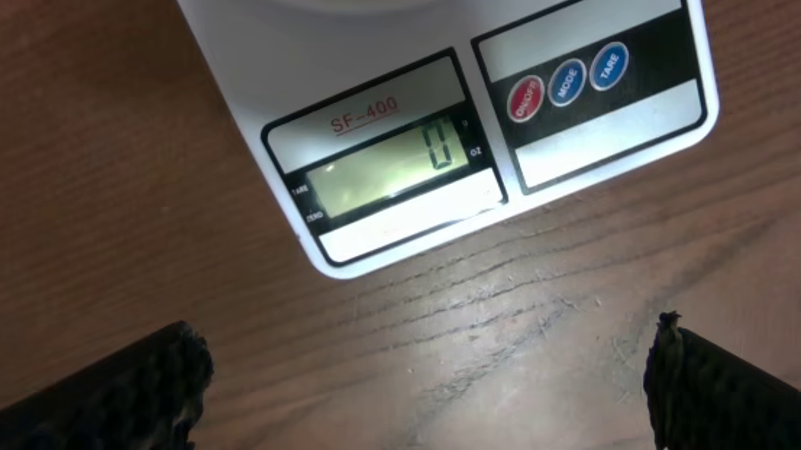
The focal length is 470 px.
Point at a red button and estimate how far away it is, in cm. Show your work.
Location: (525, 97)
Edges: (526, 77), (526, 120)
Size in the image = 120 - 77 = 43 px
Actual size: about 1.4 cm
Distance from the camera = focal length * actual size / size in the image = 470 * 1.4 / 43 = 15.3 cm
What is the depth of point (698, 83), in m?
0.155
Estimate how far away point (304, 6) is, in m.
0.139
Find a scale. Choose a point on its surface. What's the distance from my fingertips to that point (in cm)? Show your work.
Where the fingertips would meet: at (425, 356), depth: about 9.5 cm
Scale: at (442, 100), depth: about 15.2 cm
Ahead = object depth - fingertip depth = 15.2 - 9.5 = 5.7 cm
Right of the fingertips: about 0.5 cm
Down from the fingertips: about -6.3 cm
Total distance = sqrt(ahead^2 + right^2 + down^2) = sqrt(5.7^2 + 0.5^2 + (-6.3)^2) = 8.5 cm
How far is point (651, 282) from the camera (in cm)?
18.9
